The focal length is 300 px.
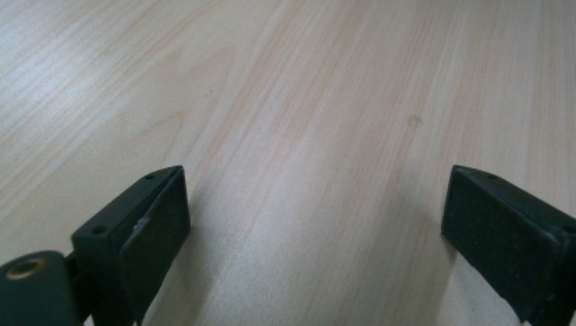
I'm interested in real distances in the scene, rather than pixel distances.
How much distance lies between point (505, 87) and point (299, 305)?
12.8cm

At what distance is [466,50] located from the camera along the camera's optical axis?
0.473 ft

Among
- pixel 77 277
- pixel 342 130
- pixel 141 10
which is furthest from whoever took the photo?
pixel 141 10

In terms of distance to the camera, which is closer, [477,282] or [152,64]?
[477,282]

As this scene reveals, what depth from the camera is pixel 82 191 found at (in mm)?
110

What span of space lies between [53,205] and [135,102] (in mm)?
50

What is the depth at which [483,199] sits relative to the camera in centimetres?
7.5

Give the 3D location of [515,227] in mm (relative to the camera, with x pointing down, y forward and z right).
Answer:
(14, 66, 50)

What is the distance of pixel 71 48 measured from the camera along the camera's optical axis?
0.470 ft

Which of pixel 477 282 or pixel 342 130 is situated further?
pixel 342 130

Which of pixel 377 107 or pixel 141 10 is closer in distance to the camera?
pixel 377 107

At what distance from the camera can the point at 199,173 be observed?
0.374ft

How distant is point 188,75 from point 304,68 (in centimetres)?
5.2

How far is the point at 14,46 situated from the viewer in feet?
0.470

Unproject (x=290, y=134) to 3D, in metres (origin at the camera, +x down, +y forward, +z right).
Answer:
(-0.012, 0.122, 0.001)

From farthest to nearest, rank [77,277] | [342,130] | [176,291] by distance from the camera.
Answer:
[342,130] → [176,291] → [77,277]

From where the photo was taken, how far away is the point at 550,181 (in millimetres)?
113

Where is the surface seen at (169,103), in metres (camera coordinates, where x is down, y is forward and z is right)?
(-0.025, 0.129, -0.051)

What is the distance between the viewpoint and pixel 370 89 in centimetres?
13.3

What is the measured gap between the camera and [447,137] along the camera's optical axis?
0.122m

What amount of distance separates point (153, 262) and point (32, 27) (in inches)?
6.08

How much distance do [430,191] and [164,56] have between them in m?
0.130
